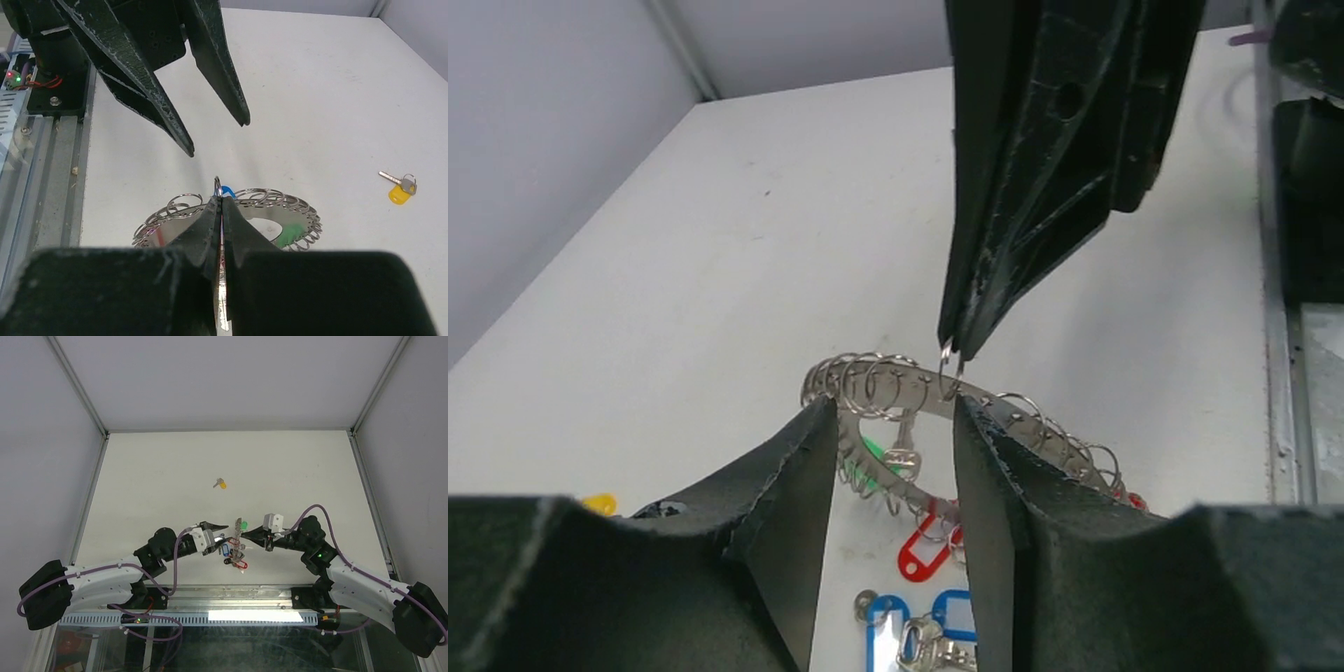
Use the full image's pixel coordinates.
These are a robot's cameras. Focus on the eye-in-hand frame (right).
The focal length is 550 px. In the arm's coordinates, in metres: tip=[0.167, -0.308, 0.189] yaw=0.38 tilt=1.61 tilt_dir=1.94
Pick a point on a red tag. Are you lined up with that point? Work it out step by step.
Red tag: at (931, 539)
Spot straight below the gripper: (999, 598)
Gap right in the picture: about -0.033 m
Gap up in the picture: about 0.033 m
Picture right, in the arm's axes = (cos(yaw), sin(yaw)) = (cos(0.38), sin(0.38)) = (0.929, 0.371)
Picture up, in the arm's axes = (-sin(yaw), cos(yaw)) = (-0.371, 0.929)
Move = gap right * picture right + gap up * picture up = -0.033 * (0.929, 0.371) + 0.033 * (-0.371, 0.929) = (-0.043, 0.018) m
Target = tip + move = (0.167, -0.308) + (-0.043, 0.018) = (0.124, -0.290) m
Distance to move = sqrt((-0.043)^2 + 0.018^2) = 0.047 m
Lined up (within 0.02 m)? 0.047 >= 0.02, so no
